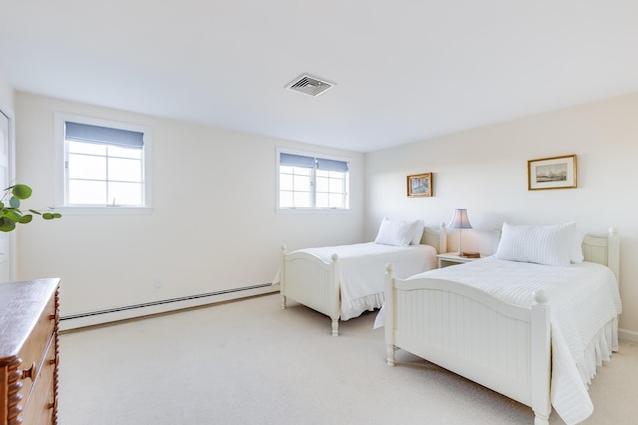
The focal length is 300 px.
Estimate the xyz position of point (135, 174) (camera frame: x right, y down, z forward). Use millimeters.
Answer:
(-2020, -420, 3281)

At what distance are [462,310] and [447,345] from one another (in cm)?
27

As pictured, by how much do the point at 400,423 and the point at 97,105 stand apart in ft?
12.2

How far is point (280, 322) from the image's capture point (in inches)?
122

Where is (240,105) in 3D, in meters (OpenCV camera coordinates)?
(-0.78, -1.07, 2.97)

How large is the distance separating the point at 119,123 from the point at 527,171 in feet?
14.5

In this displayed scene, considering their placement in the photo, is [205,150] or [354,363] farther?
[205,150]

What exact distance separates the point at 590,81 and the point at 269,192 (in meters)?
3.49

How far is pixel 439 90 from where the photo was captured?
2.61m

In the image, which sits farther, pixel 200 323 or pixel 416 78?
pixel 200 323

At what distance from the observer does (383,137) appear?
4212 mm

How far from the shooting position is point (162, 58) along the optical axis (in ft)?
6.78

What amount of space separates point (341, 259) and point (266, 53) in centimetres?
194

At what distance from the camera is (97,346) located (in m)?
2.56

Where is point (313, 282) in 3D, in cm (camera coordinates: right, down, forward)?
(-5, 74, 312)

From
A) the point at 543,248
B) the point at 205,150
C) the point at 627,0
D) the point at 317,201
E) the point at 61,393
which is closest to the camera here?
the point at 627,0

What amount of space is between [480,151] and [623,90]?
1324 millimetres

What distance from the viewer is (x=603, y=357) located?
90.4 inches

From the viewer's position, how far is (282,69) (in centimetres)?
223

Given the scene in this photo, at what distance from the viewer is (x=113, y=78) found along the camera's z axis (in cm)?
236

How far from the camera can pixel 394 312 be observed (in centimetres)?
228

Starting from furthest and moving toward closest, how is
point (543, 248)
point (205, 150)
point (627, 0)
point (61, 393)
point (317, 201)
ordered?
point (317, 201) → point (205, 150) → point (543, 248) → point (61, 393) → point (627, 0)
